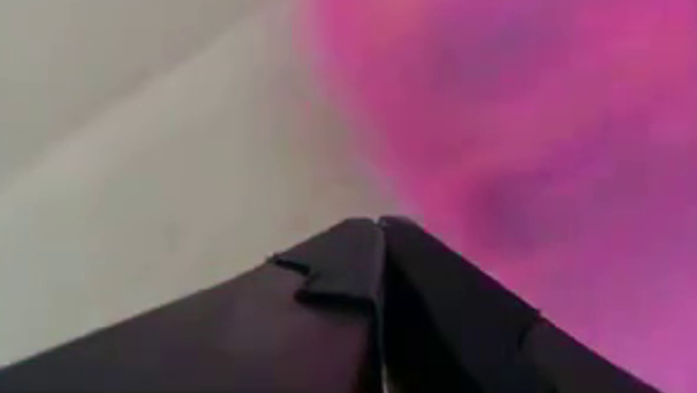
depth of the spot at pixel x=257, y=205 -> 0.187 m
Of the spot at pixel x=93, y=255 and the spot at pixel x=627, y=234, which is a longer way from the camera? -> the spot at pixel x=627, y=234
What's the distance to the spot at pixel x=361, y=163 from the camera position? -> 0.191 m
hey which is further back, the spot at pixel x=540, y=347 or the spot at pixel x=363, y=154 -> the spot at pixel x=363, y=154
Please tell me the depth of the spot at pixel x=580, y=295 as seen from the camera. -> 0.206 m
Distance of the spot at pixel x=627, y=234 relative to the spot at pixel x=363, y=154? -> 0.074 m
